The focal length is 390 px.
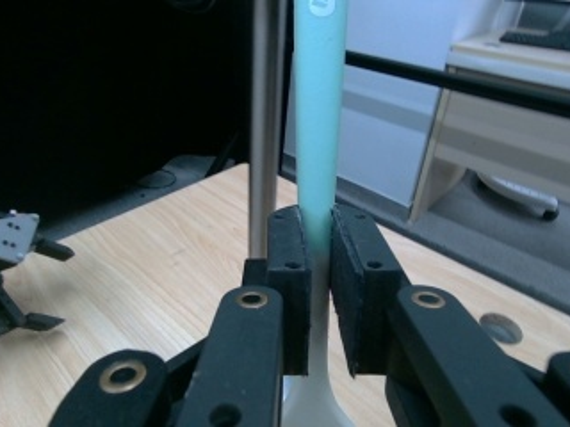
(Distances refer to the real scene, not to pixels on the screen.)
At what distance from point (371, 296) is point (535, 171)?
4.972 ft

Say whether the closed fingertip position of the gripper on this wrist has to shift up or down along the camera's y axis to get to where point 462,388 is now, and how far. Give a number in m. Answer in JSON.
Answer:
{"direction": "down", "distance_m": 0.016}

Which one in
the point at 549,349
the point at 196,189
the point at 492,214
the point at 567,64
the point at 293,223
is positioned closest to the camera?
the point at 293,223

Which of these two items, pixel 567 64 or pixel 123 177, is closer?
pixel 567 64

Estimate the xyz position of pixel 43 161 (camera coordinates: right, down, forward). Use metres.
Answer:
(-0.855, -0.187, 1.360)

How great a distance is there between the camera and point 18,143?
127.0 cm

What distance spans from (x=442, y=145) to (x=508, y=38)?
42.4cm

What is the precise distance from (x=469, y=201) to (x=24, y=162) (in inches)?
73.71

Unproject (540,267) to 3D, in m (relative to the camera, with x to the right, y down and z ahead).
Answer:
(0.983, 0.209, 1.485)

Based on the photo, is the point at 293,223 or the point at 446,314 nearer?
the point at 446,314

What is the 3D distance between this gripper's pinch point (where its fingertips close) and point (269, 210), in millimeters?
142

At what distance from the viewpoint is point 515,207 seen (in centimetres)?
184.5

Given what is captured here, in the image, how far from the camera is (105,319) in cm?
46.9

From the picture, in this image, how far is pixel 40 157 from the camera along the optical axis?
1347mm

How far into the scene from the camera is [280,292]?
0.075 meters

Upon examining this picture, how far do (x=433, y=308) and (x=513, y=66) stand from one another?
55.09 inches

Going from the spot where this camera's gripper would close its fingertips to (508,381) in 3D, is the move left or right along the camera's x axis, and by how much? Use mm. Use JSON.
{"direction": "right", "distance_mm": 21}

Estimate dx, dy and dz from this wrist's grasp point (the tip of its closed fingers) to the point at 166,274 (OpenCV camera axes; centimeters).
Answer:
(-17.2, 7.9, 42.3)

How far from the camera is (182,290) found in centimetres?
51.2

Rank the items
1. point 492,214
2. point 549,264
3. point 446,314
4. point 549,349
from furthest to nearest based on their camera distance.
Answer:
1. point 492,214
2. point 549,264
3. point 549,349
4. point 446,314

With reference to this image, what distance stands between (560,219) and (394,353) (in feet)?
6.909

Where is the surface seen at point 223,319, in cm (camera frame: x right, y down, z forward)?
(-1.0, 1.7, 6.4)

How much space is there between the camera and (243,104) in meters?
1.712

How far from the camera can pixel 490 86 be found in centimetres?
101.4

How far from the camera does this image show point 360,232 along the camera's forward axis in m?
0.088

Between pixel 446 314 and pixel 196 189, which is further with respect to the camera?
pixel 196 189

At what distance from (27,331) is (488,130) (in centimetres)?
144.5
